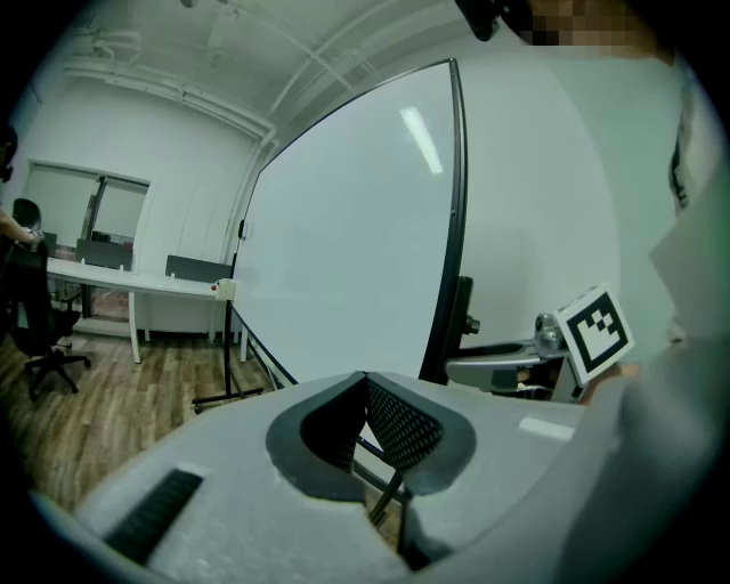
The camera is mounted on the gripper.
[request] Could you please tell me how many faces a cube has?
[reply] Six faces
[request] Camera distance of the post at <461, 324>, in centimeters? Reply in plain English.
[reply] The post at <461, 324> sits about 20.6 cm away.
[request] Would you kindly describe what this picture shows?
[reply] A wide fisheye view from a gripper shows an indoor room with a large board on a stand, a long table and an office chair to the left, and a device carrying a square marker to the right.
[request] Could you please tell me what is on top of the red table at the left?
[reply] The table at the left is actually white rather than red, and it has dark panels along it.
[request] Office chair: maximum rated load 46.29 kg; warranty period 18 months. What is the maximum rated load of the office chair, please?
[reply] 46.29 kg
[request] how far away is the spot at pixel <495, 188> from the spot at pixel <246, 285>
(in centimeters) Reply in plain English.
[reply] The distance is about 116.1 cm.
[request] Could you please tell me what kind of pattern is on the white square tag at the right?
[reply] It has a blocky black-and-white pattern, like a fiducial marker.
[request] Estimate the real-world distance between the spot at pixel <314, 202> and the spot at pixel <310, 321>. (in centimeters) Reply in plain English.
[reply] Around 32.7 cm, point to point.
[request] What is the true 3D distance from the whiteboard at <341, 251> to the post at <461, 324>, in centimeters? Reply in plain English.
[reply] That's roughly 26.6 cm.
